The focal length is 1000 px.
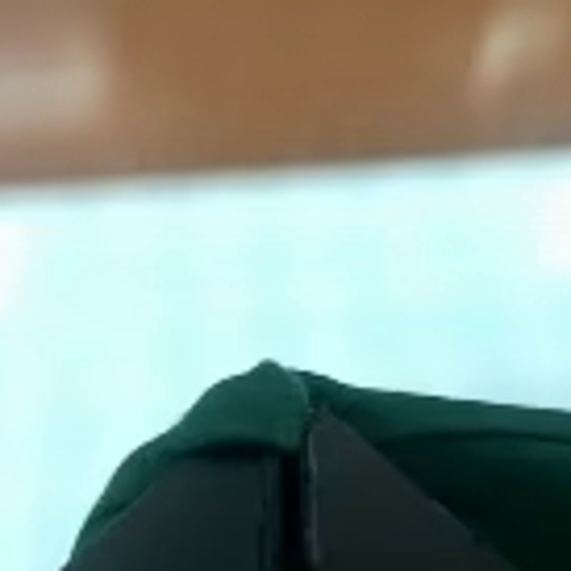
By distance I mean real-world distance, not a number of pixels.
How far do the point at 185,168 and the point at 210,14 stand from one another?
0.650ft

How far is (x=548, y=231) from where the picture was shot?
32.19 inches

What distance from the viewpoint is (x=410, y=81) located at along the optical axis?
919 mm

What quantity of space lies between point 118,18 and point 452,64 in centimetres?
32.5

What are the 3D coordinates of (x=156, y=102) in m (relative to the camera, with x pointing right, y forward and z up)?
(-0.117, 0.913, 0.167)

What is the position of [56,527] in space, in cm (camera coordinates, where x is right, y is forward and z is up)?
(-15.6, 68.7, -16.5)

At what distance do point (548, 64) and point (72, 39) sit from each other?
45.0 centimetres

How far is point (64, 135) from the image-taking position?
2.929 ft

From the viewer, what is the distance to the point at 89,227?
83.4 centimetres

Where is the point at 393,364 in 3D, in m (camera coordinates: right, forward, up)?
(0.081, 0.750, -0.059)

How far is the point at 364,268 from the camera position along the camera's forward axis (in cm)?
80.1

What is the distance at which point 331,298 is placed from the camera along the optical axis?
0.787 m

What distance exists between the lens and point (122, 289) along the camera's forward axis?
79.8 centimetres

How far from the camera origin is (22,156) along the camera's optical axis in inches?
34.65

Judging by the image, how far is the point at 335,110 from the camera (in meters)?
0.899

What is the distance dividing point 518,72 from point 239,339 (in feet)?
1.242

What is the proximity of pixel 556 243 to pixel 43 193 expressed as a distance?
431mm

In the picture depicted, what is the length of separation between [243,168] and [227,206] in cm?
4.3

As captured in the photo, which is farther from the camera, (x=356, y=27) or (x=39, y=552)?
(x=356, y=27)
